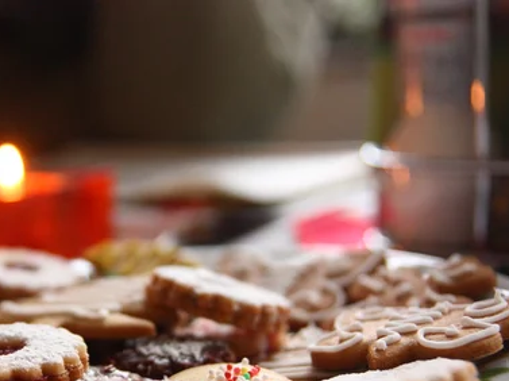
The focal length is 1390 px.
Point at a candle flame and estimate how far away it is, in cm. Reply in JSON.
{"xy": [8, 173], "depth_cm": 52.3}
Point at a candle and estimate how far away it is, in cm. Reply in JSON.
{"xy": [14, 210], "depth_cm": 52.6}
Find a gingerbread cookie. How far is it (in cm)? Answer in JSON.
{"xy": [88, 311], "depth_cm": 39.0}
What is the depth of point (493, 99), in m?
0.45
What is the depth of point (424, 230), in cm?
49.0
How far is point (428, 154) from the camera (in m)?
0.47
